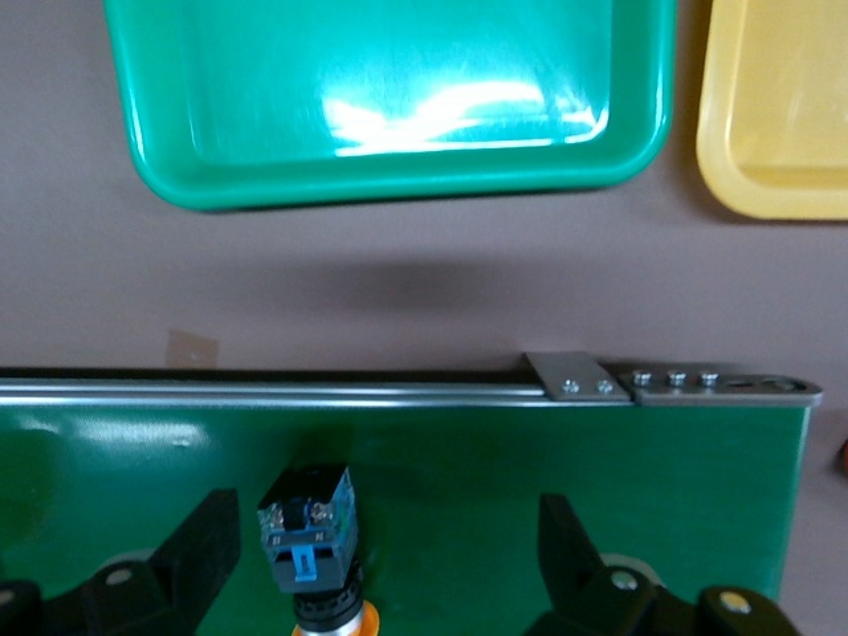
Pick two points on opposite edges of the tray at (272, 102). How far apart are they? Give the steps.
Physical size ≈ 25.1 cm
Edges: (123, 104), (669, 104)
Size in the image = 669 - 123 = 546 px
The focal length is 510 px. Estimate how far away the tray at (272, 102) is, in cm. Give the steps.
Depth = focal length * physical size / size in the image = 510 * 25.1 / 546 = 23.4 cm
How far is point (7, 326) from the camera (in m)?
0.29
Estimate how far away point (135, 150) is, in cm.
24.1
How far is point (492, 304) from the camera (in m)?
0.28
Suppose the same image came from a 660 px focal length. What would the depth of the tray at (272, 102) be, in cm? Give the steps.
Depth = focal length * physical size / size in the image = 660 * 25.1 / 546 = 30.3 cm
